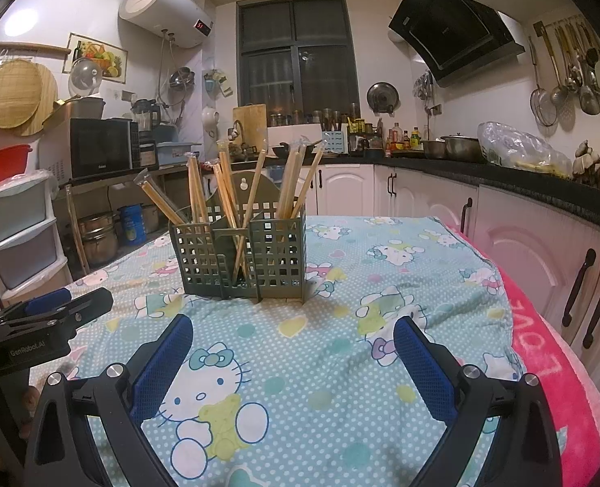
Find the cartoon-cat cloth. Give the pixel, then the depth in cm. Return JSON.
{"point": [336, 348], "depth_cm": 22.3}
